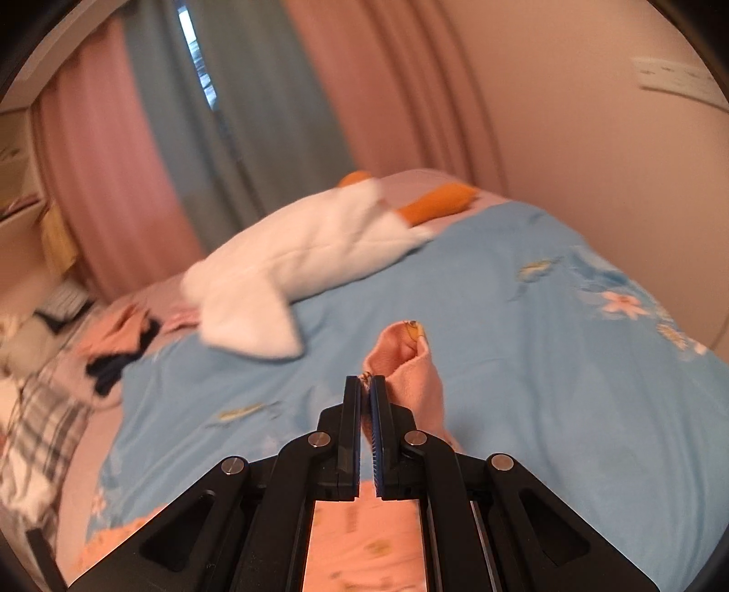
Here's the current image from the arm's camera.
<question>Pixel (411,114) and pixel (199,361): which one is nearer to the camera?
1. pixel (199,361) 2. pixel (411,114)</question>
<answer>1. pixel (199,361)</answer>
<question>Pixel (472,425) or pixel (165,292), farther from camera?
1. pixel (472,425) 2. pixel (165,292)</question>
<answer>2. pixel (165,292)</answer>
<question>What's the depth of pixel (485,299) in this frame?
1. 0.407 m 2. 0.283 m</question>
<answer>1. 0.407 m</answer>
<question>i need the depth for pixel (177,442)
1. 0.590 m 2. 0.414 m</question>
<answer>2. 0.414 m</answer>
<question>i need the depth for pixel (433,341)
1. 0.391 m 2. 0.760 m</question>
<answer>1. 0.391 m</answer>
